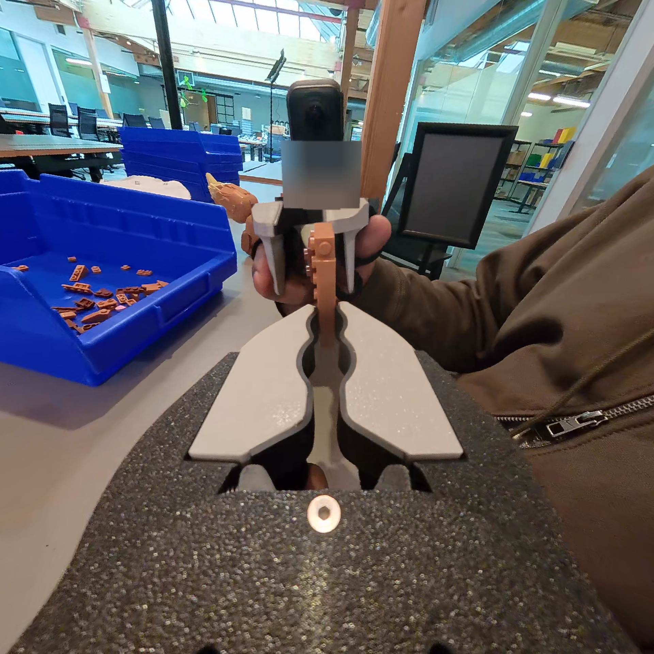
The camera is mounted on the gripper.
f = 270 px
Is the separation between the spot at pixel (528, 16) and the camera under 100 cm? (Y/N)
N
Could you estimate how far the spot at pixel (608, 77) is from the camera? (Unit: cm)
Close to 153.3 cm.
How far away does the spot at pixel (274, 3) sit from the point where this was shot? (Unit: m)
The camera is 4.644 m from the spot at pixel (274, 3).
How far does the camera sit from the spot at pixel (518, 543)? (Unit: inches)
Approximately 1.9 in.
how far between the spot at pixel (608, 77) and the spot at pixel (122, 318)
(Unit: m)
My estimate is 2.582 m.
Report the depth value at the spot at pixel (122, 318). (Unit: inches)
8.1 in.
